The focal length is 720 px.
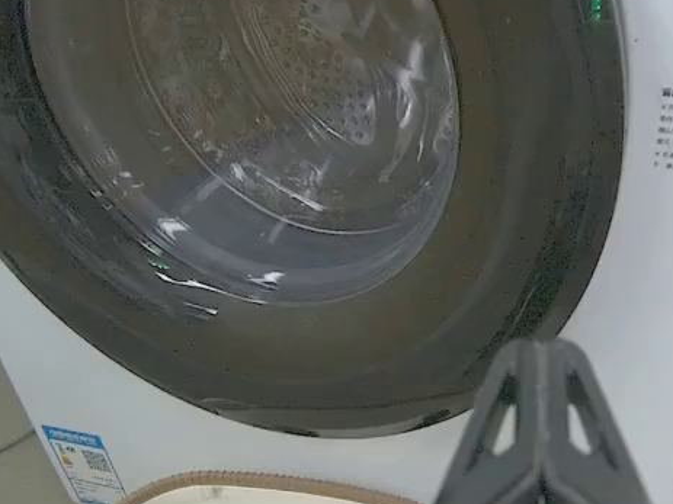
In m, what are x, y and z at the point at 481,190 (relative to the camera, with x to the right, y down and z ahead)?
(0.082, -0.036, 0.408)

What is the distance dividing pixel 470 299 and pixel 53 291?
1.073 feet

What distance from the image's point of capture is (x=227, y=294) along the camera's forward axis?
0.56 m

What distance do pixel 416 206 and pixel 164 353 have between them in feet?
0.72

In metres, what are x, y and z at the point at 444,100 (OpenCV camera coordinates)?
(0.066, -0.093, 0.448)

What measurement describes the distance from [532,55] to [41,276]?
0.41 meters

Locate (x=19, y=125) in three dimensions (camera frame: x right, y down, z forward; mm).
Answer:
(-211, -85, 570)

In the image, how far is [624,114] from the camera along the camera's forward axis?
0.33 m

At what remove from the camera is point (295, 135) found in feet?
1.75

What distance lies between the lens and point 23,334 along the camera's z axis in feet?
2.30

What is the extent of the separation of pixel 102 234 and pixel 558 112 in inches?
14.35

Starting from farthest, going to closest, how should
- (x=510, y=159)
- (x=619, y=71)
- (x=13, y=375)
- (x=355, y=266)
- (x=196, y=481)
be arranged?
(x=13, y=375) → (x=196, y=481) → (x=355, y=266) → (x=510, y=159) → (x=619, y=71)

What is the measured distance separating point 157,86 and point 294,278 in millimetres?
163

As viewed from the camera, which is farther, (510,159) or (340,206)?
(340,206)

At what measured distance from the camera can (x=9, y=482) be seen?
0.92 meters

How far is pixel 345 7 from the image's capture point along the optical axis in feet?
1.51

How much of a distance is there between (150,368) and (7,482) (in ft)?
1.49

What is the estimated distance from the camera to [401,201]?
504 millimetres

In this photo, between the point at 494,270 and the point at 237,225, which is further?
the point at 237,225

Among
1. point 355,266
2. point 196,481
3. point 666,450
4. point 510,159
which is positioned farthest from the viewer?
point 196,481

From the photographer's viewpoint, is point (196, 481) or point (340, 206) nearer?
point (340, 206)

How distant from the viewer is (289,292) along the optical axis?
1.829ft

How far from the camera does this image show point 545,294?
39.9cm
